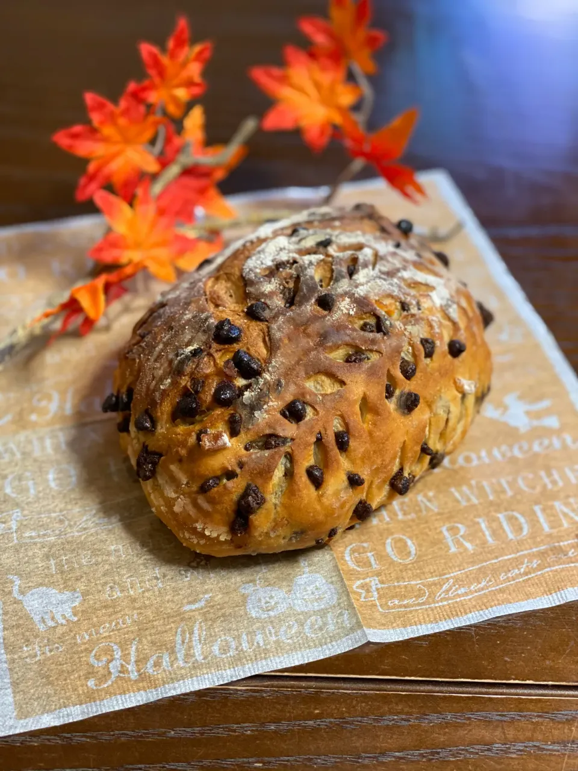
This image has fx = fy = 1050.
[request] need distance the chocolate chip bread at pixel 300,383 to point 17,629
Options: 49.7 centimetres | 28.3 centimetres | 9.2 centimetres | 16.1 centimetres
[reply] 16.1 centimetres
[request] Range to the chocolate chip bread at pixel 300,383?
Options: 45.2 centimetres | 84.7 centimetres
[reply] 45.2 centimetres
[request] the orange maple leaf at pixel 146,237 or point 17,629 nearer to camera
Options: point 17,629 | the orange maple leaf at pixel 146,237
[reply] point 17,629
